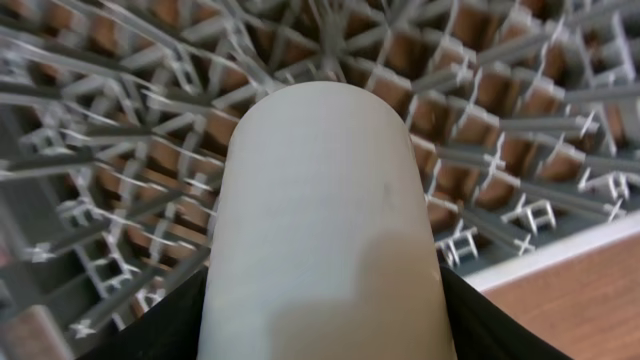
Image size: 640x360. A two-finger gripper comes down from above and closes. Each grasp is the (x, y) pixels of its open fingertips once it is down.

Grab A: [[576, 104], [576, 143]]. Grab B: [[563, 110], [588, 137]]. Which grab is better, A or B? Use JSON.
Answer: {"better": "A", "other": "slips"}

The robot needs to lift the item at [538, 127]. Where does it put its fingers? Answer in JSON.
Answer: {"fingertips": [[568, 157], [570, 90]]}

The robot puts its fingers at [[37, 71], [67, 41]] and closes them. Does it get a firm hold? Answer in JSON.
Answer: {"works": false, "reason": "slips"}

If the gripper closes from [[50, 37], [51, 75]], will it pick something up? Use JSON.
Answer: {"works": true}

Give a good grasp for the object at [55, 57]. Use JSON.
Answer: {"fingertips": [[50, 78], [54, 34]]}

